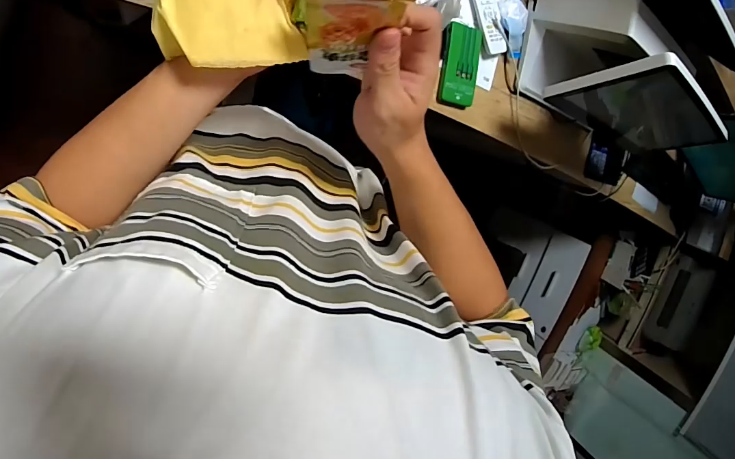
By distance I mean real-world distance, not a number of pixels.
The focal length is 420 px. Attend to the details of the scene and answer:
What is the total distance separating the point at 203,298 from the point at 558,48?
762 millimetres

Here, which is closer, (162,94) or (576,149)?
(162,94)

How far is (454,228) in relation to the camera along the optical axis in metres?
0.370

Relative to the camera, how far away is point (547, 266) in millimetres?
1631

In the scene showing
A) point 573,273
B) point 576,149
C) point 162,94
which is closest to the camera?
point 162,94

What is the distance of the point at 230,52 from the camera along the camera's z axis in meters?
0.272

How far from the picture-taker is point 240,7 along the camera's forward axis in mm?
263

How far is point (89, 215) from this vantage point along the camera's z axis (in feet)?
0.964

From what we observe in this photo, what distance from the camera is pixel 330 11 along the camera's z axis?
0.711 feet

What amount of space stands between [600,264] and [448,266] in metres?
1.442

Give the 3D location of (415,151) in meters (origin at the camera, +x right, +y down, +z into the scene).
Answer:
(0.039, -0.059, 0.328)

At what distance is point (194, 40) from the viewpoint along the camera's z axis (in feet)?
0.847

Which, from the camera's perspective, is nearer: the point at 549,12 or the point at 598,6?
the point at 598,6

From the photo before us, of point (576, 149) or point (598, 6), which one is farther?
point (576, 149)

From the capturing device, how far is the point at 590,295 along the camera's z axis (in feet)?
5.085

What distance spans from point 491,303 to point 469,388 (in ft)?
0.651

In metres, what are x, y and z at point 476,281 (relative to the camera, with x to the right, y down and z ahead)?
(0.107, 0.052, 0.397)

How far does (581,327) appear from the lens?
5.247ft

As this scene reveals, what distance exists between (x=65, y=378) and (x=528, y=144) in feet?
2.754

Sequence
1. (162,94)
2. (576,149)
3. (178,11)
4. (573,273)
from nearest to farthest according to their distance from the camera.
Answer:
(178,11)
(162,94)
(576,149)
(573,273)

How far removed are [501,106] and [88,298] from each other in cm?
73.7

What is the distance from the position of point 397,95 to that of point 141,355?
0.220 m

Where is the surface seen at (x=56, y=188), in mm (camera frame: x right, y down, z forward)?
(-259, -26, 283)
